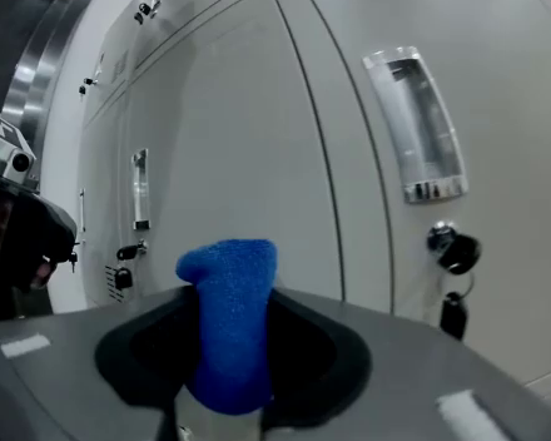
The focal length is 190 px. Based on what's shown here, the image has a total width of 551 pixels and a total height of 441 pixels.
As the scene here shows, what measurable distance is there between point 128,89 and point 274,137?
0.309 meters

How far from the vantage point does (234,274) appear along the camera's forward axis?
8.3cm

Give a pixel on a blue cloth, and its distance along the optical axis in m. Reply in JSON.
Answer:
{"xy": [229, 320], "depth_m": 0.078}

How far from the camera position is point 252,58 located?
0.136 meters

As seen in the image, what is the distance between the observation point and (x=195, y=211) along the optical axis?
168 mm

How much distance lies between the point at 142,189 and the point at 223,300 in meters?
0.204

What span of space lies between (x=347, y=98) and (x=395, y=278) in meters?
0.122

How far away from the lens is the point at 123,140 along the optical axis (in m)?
0.218

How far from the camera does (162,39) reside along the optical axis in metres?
0.181

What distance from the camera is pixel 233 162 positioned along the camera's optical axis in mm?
150

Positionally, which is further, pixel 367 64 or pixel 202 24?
pixel 202 24

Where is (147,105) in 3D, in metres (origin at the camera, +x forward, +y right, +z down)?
(0.193, -0.173, -0.160)

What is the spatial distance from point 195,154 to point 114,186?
0.193m

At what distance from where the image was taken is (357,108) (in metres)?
0.115

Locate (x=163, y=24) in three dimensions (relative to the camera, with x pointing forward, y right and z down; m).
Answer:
(0.180, -0.170, -0.332)

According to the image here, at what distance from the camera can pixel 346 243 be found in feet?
0.413

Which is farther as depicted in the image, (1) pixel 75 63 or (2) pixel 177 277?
(1) pixel 75 63

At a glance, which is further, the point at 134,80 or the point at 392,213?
the point at 134,80
